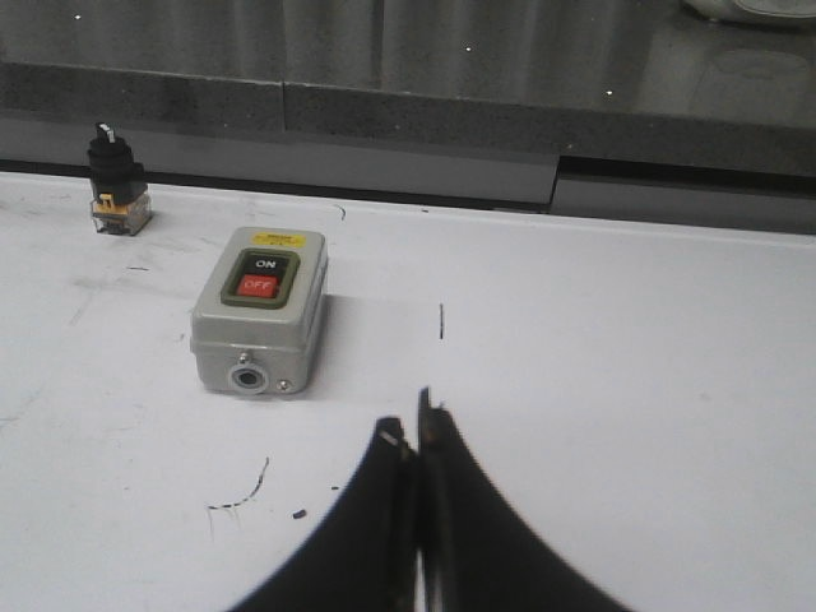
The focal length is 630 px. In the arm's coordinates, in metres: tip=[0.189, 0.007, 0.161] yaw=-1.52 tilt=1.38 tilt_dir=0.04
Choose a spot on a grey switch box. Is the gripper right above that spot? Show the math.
Grey switch box: at (258, 310)
Going straight down, the gripper lands: below the picture
Offset right in the picture ≈ -0.073 m
Offset up in the picture ≈ 0.177 m
Picture right, in the arm's axes = (cos(yaw), sin(yaw)) = (cos(-1.52), sin(-1.52)) = (0.051, -0.999)
Picture up, in the arm's axes = (-sin(yaw), cos(yaw)) = (0.999, 0.051)
Move = offset right * picture right + offset up * picture up = -0.073 * (0.051, -0.999) + 0.177 * (0.999, 0.051) = (0.173, 0.082) m
New position = tip + move = (0.189, 0.007) + (0.173, 0.082) = (0.362, 0.089) m
Distance to move = sqrt(0.173^2 + 0.082^2) = 0.191 m
Lined up (within 0.02 m)? 0.191 >= 0.02, so no
